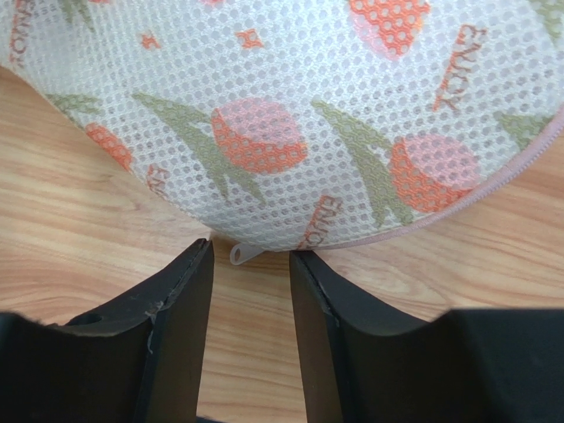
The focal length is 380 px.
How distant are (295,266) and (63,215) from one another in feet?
0.337

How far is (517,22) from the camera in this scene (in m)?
0.100

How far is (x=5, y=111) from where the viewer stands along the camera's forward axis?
0.152 m

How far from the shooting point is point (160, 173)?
0.118 m

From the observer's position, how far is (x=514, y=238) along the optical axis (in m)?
0.156

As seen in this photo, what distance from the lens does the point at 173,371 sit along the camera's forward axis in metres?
0.082

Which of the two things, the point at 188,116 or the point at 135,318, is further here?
the point at 188,116

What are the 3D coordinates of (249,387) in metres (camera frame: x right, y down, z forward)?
(-0.014, 0.073, 0.157)

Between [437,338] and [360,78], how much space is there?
8.6cm

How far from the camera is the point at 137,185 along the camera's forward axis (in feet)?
0.504

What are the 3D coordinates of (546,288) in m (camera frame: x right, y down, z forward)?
(0.104, 0.030, 0.157)

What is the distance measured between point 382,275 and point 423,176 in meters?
0.057

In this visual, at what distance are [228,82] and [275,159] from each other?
2.6cm

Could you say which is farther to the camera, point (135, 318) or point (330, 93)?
point (330, 93)

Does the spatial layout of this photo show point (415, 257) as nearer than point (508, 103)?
No

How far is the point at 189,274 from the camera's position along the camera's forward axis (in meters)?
0.106

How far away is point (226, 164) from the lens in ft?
0.381
